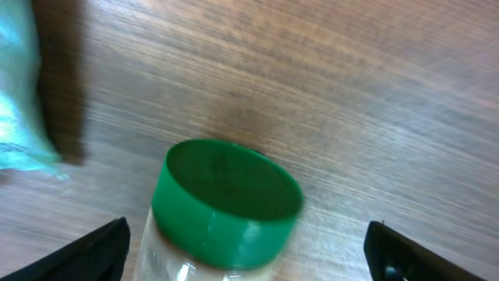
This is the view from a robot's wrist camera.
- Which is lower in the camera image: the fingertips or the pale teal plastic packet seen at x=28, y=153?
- The fingertips
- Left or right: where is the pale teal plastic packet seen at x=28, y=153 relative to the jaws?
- Left
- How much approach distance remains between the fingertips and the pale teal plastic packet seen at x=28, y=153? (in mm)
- 39 mm
